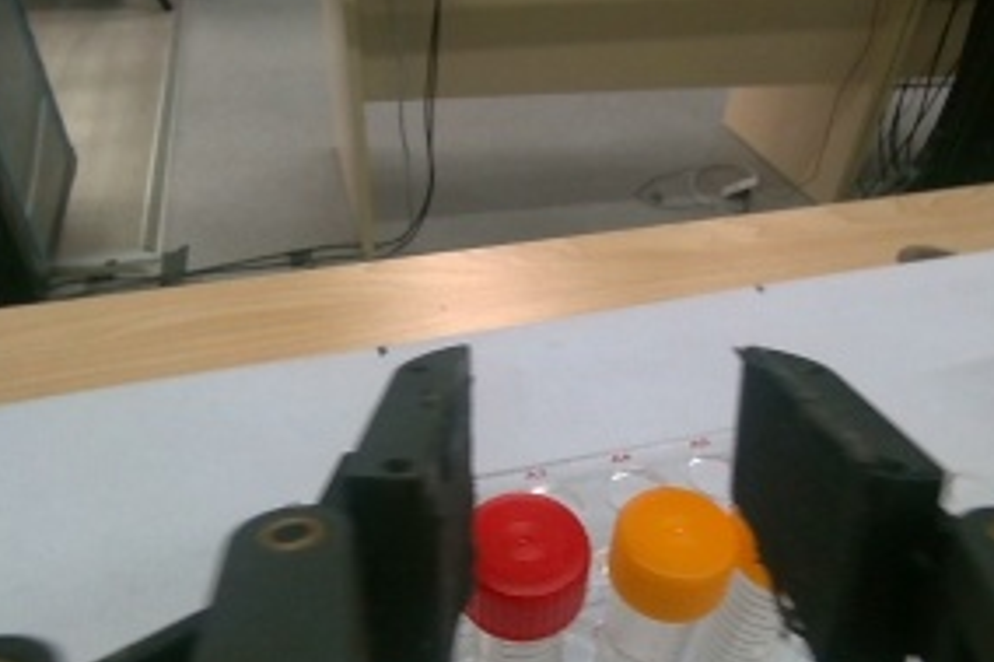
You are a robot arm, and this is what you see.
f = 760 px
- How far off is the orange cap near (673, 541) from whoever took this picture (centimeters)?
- 12.5 cm
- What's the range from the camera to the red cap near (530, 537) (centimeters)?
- 11.5 cm
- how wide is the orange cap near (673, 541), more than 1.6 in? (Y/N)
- N
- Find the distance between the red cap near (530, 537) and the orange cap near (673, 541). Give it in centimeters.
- 2.6 cm
